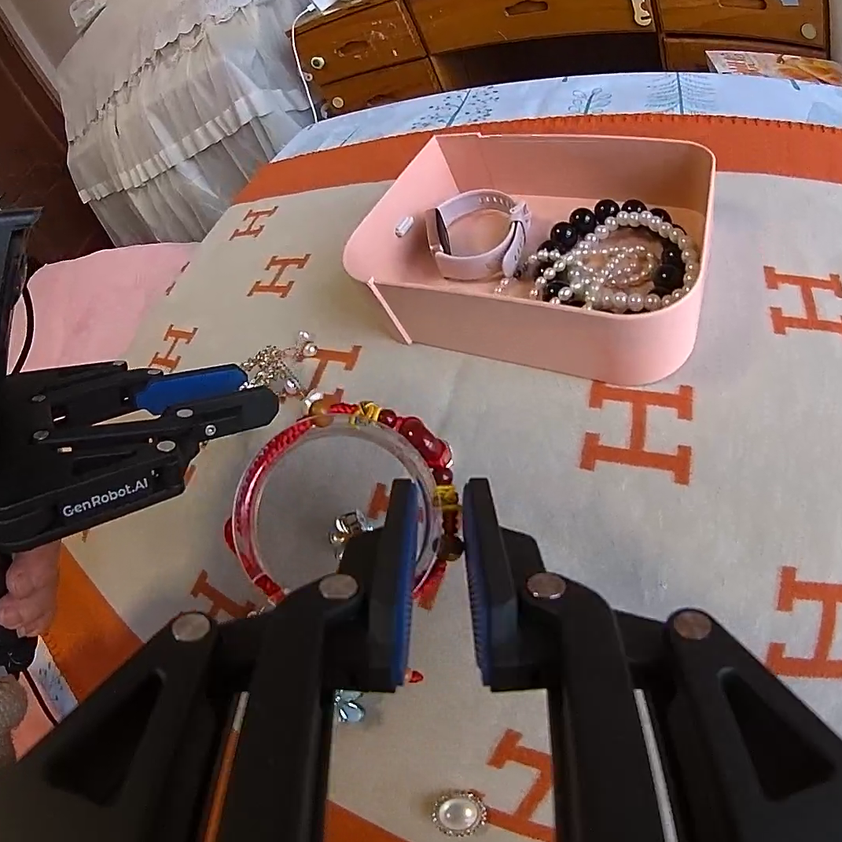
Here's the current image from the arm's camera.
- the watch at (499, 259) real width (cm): 5.5
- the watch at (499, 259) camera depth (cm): 24.9
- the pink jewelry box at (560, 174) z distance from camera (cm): 26.6
